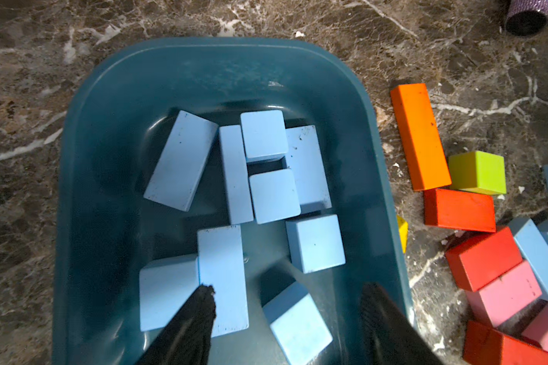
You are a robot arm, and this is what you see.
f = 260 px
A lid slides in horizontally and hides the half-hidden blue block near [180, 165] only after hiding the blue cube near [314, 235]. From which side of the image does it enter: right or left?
right

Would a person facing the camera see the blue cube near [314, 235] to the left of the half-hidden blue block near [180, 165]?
yes

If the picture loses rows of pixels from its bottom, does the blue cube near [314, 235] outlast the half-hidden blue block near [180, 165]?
no

